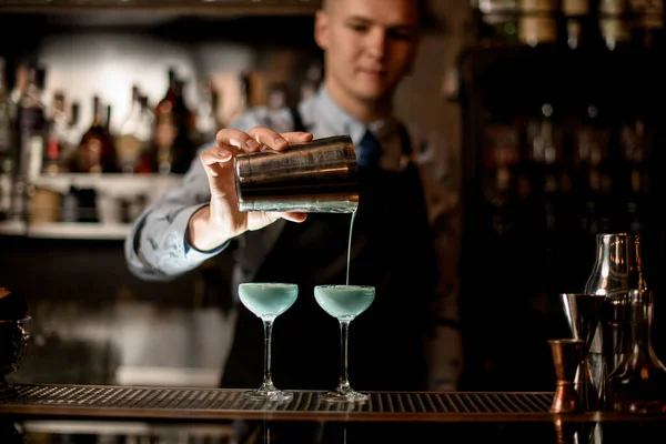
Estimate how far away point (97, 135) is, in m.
2.713
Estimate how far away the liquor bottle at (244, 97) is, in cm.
274.2
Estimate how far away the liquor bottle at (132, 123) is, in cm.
270.7
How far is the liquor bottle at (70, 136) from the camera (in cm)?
277.3
